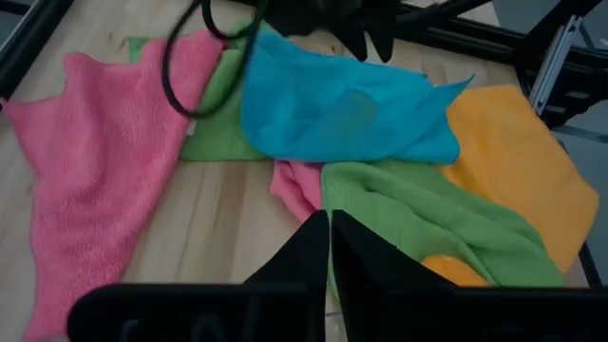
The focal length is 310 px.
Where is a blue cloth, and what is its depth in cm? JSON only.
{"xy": [334, 108], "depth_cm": 40.8}
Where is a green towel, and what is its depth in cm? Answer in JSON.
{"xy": [438, 221], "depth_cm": 34.1}
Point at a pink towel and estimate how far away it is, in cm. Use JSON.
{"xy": [296, 176], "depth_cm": 32.7}
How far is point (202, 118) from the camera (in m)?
0.360
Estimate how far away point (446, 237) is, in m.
0.332
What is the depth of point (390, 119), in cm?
42.3
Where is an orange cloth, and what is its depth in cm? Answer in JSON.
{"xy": [514, 166], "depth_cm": 44.1}
